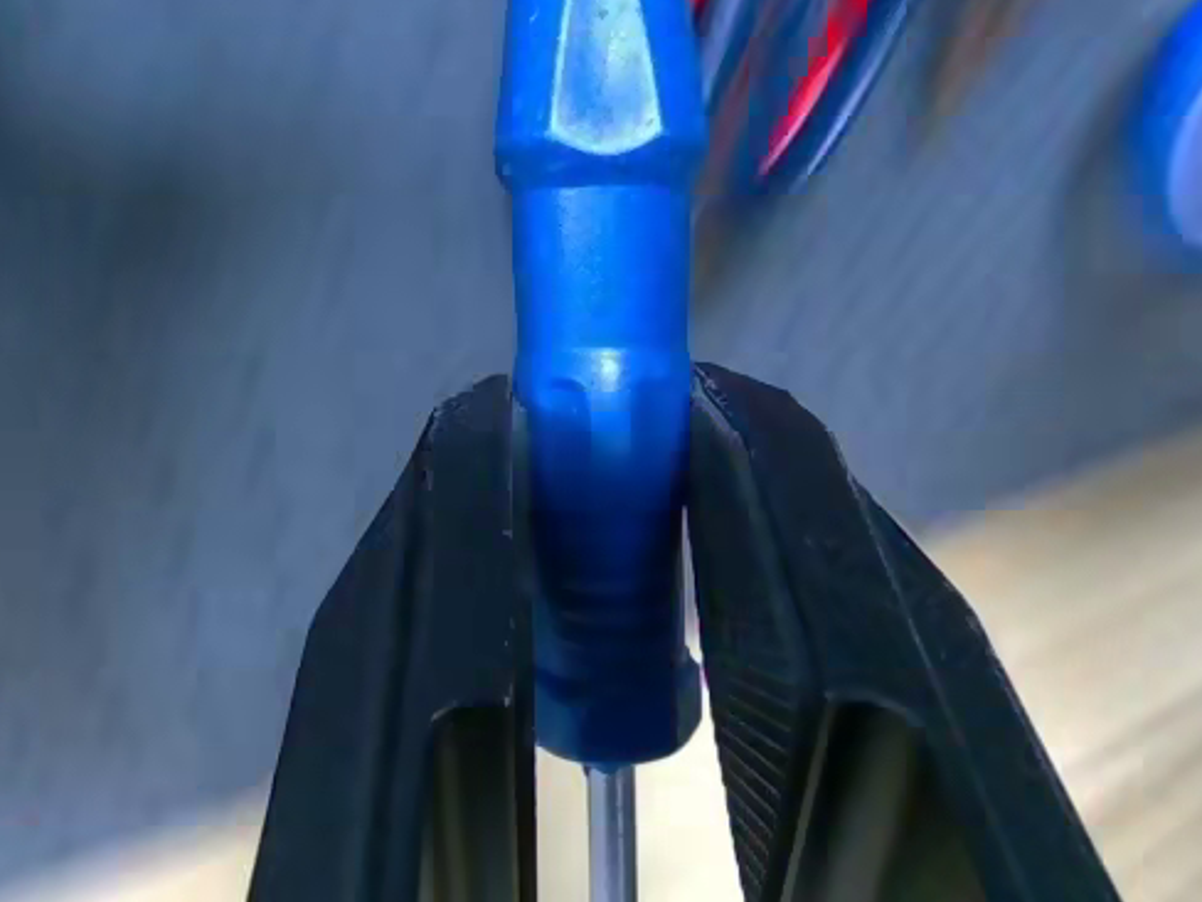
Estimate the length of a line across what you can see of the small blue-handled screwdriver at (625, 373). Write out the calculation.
Actual size ≈ 1.6 cm
Edges: (516, 373), (690, 373)
Size in pixels = 690 − 516 = 174 px
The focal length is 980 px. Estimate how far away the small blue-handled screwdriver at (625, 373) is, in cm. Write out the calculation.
Distance from the camera = focal length × actual size / size in pixels = 980 × 1.6 / 174 = 9.0 cm
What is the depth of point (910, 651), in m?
0.061
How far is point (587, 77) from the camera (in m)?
0.090
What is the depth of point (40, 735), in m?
0.279
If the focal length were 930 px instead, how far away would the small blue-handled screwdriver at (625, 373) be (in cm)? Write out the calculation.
Distance from the camera = focal length × actual size / size in pixels = 930 × 1.6 / 174 = 8.6 cm
